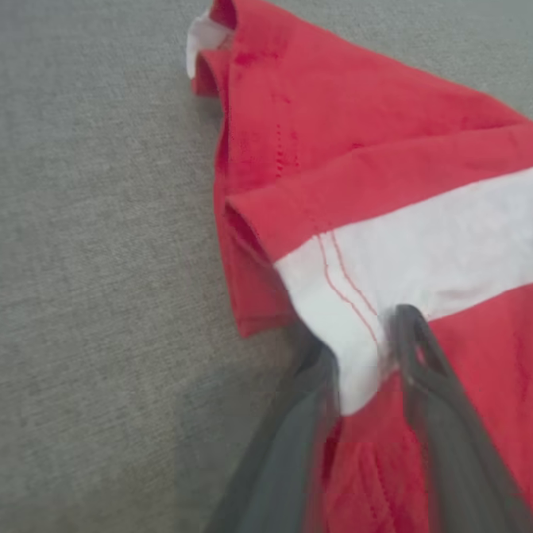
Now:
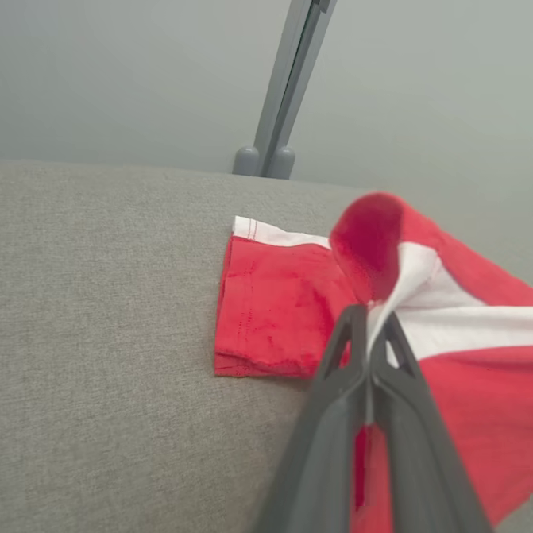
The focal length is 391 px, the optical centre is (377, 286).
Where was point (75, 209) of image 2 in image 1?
out of view
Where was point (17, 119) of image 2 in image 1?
out of view
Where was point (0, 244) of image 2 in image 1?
out of view
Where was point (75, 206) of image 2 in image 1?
out of view
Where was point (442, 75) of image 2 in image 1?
out of view
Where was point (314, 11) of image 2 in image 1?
out of view
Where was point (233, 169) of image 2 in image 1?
out of view
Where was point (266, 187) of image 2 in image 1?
out of view
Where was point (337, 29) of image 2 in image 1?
out of view
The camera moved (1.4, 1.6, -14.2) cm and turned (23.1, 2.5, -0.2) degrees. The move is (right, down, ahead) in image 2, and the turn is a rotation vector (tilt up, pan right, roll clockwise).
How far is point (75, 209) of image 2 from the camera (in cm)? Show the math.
In image 1: out of view, so can't triangulate
Depth by eye ≈ 27.4 cm
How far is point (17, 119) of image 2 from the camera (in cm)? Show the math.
In image 1: out of view, so can't triangulate
Depth by eye ≈ 47.6 cm
